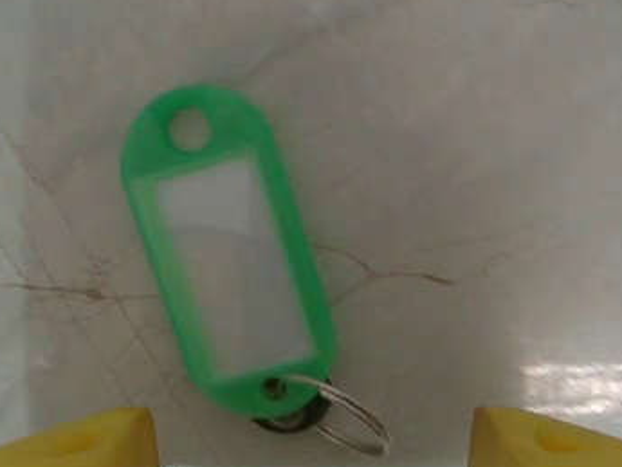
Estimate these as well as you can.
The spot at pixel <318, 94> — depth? Approximately 10 centimetres
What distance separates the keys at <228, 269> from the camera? Approximately 10 centimetres
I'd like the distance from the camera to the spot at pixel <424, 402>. Approximately 11 centimetres
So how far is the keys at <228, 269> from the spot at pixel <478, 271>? Approximately 4 centimetres
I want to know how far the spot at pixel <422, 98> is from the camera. Approximately 10 centimetres
